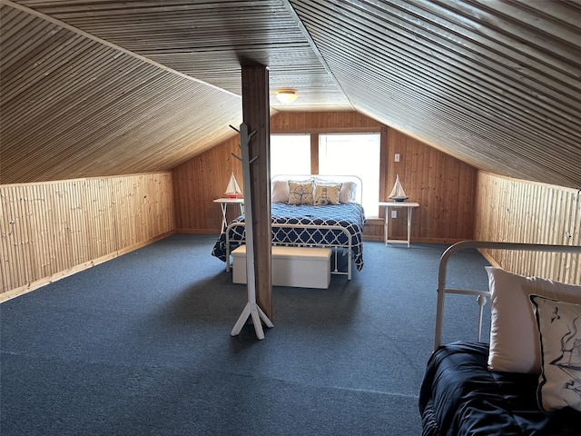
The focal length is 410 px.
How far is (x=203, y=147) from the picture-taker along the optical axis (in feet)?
21.3

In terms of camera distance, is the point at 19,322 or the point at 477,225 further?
the point at 477,225

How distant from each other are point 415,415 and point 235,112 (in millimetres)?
4416

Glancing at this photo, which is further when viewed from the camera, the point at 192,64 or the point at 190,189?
the point at 190,189

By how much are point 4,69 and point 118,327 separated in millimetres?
1997

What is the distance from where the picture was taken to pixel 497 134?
2.54 m

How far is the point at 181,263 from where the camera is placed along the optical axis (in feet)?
16.9

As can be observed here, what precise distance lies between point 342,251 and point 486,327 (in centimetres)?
212

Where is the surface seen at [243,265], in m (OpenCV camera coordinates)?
(-0.49, 0.50, 4.31)

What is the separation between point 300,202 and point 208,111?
1.80 m

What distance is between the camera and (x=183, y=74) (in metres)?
3.59

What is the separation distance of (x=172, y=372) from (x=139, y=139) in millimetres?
3029

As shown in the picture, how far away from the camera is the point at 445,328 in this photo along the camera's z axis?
321 centimetres

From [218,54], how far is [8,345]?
103 inches

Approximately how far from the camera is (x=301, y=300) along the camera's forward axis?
3.90 metres

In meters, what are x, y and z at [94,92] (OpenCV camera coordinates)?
(-1.54, -0.99, 3.21)

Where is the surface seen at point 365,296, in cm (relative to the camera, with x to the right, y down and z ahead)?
(73, 77, 399)

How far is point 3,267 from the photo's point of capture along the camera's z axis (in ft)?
12.6

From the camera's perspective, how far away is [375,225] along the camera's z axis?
642 centimetres

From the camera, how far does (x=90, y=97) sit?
326 cm

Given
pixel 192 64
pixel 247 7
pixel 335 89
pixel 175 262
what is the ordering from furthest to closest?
pixel 175 262
pixel 335 89
pixel 192 64
pixel 247 7

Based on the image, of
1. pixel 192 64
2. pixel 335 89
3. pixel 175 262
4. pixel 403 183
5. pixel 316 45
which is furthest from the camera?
pixel 403 183

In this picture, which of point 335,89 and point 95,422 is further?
point 335,89
